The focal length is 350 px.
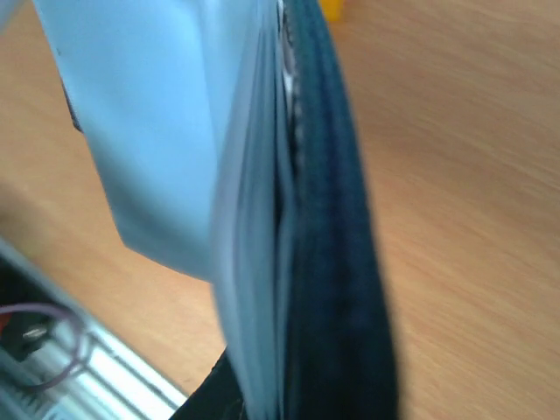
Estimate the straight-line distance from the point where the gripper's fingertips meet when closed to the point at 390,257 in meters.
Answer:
0.28

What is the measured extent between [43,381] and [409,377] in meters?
0.40

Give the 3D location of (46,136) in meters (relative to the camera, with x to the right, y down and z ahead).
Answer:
(-0.296, -0.090, 0.437)

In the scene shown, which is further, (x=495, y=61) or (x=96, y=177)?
(x=96, y=177)

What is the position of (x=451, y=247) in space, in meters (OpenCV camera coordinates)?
(0.176, 0.040, 0.347)

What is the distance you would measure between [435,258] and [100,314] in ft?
1.22

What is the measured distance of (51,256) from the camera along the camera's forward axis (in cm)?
40.9

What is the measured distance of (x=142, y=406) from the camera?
14.36 inches

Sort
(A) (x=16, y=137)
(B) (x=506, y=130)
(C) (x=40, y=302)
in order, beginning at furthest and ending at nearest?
(A) (x=16, y=137) > (C) (x=40, y=302) > (B) (x=506, y=130)

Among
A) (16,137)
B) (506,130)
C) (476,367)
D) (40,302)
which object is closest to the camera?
(476,367)

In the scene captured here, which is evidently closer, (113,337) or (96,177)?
(113,337)

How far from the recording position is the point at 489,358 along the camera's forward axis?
1.069 ft

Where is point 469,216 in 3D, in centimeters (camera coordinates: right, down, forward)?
(19.6, 0.9, 35.0)

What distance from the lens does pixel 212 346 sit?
0.36 metres

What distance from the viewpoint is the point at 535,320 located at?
1.069 ft

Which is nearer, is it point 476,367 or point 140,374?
point 476,367

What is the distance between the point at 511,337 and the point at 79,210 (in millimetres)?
488

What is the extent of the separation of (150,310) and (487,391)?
13.81 inches

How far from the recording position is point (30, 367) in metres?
0.39

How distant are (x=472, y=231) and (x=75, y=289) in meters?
0.44

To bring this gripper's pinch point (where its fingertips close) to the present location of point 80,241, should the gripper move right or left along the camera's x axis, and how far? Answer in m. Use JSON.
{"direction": "left", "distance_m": 0.236}

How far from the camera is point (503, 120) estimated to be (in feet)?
1.18

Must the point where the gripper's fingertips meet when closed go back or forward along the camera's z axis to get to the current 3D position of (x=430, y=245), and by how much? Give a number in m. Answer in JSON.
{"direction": "forward", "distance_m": 0.255}

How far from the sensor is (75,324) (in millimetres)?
388

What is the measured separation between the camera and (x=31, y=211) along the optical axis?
16.63 inches

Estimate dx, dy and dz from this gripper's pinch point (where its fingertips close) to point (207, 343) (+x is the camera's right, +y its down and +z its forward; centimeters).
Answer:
(-7.5, 11.1, 27.0)

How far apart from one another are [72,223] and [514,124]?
0.51 m
